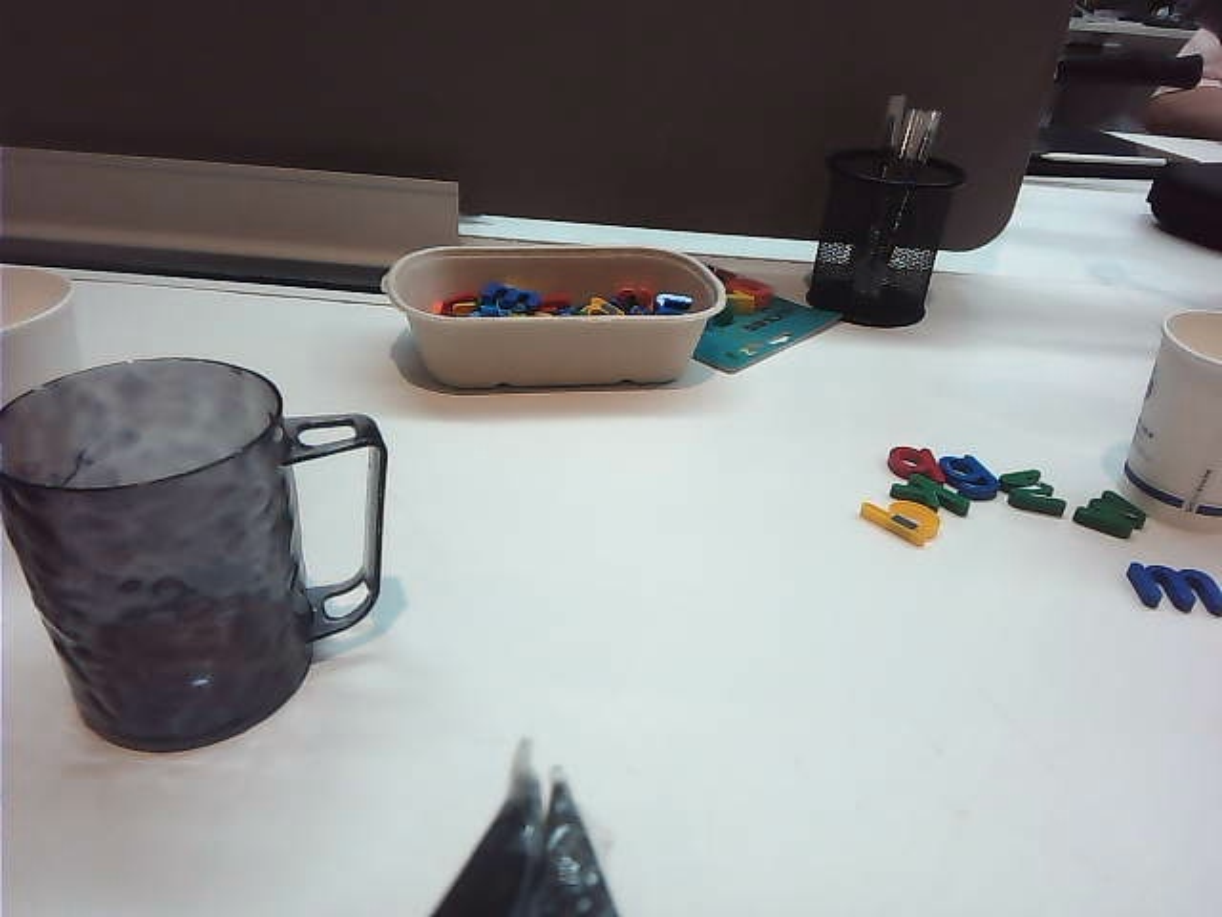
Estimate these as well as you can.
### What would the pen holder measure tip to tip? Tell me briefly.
My estimate is 11.1cm.

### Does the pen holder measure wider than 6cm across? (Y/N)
Y

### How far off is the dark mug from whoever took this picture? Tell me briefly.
Its depth is about 21.9cm.

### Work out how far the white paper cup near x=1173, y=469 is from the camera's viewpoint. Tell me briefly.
The camera is 39.8cm from the white paper cup near x=1173, y=469.

